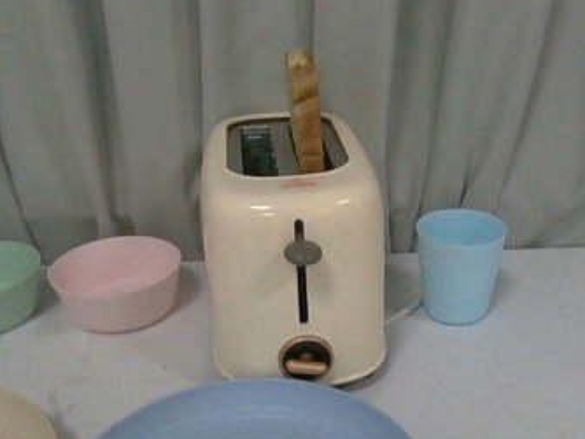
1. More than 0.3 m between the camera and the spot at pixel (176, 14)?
Yep.
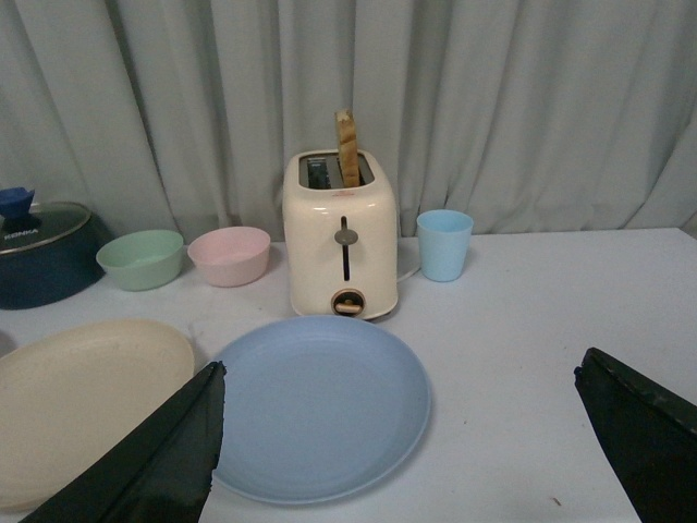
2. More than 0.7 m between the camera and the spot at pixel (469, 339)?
Nope.
